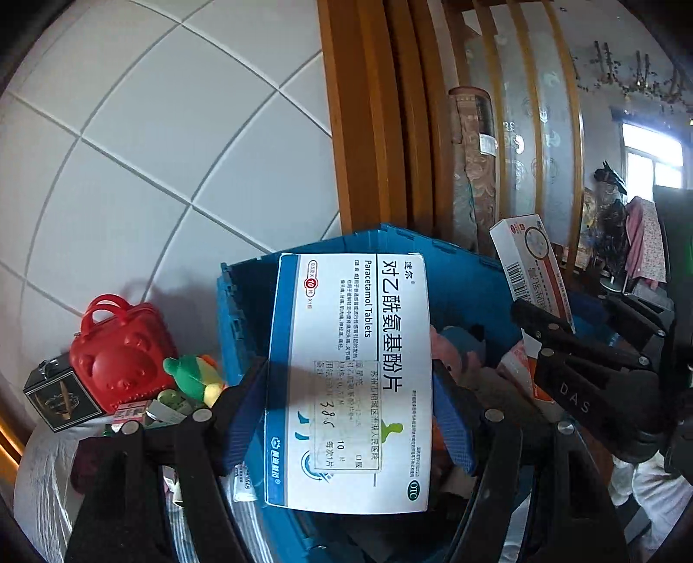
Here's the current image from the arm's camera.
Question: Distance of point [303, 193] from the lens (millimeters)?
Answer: 751 mm

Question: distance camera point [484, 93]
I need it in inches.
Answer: 32.1 in

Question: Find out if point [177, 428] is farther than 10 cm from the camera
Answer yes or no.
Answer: no

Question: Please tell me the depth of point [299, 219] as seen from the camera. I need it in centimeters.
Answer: 77.5 cm

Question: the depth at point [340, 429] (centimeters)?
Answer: 9.4 cm

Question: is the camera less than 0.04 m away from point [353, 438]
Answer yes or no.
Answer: no

